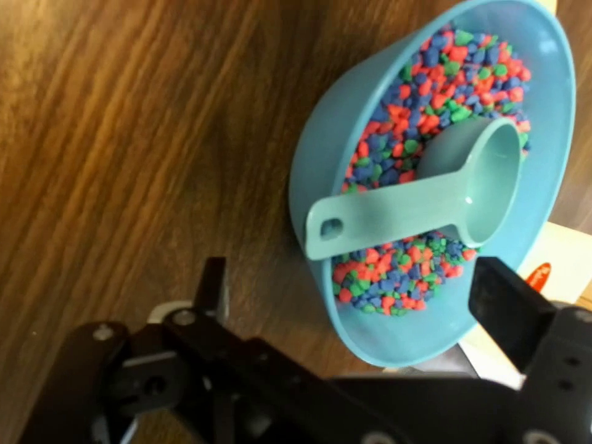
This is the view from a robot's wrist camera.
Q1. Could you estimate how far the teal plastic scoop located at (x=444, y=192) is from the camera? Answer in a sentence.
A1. The camera depth at the teal plastic scoop located at (x=444, y=192) is 19.2 cm.

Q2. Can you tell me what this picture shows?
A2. A robot gripper is near a light blue tub on a wooden surface, with a teal scoop resting on small red, blue and green pieces inside it.

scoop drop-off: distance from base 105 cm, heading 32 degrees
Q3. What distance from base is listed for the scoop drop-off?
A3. The listed distance from base is 105 cm.

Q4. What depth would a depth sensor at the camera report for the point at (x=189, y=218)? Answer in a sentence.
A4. The point at (x=189, y=218) is at a depth of 20.1 cm.

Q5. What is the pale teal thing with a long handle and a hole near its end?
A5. It is a plastic measuring scoop.

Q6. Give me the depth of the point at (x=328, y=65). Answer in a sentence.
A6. The point at (x=328, y=65) sits 22.1 cm from the camera.

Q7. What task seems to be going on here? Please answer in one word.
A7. Scooping

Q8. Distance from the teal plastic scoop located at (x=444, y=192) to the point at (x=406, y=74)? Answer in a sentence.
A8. Going straight from the point at (x=406, y=74) to the teal plastic scoop located at (x=444, y=192) covers 5.2 cm.

